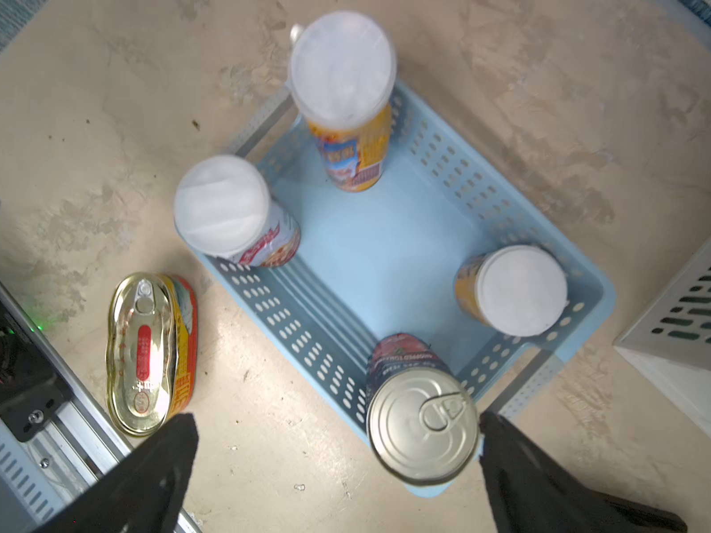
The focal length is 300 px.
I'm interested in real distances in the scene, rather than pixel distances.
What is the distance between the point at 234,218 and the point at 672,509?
18.61 inches

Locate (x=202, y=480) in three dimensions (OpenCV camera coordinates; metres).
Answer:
(-0.167, 0.216, 0.316)

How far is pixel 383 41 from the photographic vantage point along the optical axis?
18.1 cm

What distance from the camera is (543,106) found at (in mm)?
328

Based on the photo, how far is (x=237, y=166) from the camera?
20.6 centimetres

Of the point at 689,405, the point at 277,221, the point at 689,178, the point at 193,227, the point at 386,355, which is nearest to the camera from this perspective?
the point at 193,227

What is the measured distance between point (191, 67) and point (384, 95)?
0.29 m

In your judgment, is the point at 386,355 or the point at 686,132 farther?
the point at 686,132

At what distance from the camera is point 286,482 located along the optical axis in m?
0.32

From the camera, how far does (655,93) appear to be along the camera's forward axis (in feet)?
1.07

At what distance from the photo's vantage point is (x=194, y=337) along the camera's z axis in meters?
0.32

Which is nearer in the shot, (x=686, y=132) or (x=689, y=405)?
(x=689, y=405)

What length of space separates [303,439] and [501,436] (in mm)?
278

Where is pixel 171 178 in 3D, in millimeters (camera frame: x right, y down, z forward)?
(-214, -95, 333)

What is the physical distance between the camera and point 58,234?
33.1 centimetres

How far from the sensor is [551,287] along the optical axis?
24.3 cm

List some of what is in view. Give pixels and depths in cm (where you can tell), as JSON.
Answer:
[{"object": "yellow can", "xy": [516, 291], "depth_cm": 24.3}, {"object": "basket", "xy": [300, 332]}]

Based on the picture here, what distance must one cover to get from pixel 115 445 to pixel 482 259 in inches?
16.77
